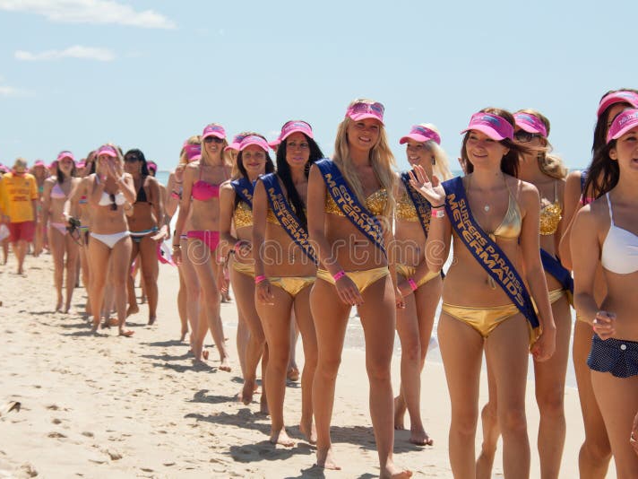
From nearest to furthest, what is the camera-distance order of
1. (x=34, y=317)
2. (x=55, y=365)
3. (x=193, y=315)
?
1. (x=55, y=365)
2. (x=193, y=315)
3. (x=34, y=317)

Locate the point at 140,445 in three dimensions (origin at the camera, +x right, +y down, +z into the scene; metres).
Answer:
(-1.04, 1.20, 5.38)

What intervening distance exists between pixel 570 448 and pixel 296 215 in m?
2.50

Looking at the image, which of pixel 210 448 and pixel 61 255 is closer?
pixel 210 448

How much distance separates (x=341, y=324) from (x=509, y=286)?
4.03 feet

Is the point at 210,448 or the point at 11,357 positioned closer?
the point at 210,448

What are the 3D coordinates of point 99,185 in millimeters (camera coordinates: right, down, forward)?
(-2431, -601, 10213)

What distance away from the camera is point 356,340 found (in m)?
11.5

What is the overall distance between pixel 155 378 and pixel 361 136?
372 centimetres

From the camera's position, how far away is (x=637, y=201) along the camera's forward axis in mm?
3671

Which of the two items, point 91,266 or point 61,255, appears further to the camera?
point 61,255

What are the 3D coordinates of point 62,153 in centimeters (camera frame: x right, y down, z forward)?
(-386, -129, 1383)

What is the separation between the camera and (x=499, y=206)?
4.29 meters

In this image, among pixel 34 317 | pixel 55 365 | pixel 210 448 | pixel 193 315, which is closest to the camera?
pixel 210 448

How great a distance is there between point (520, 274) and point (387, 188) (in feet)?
3.89

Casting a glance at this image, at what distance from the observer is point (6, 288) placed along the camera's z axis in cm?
1518

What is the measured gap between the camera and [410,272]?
6.22 meters

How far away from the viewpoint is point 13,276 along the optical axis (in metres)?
17.3

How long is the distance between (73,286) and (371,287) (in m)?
8.46

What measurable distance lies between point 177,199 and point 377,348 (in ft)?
20.7

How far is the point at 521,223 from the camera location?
428 centimetres

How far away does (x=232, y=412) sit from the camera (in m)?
6.90

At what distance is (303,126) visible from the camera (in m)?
5.92
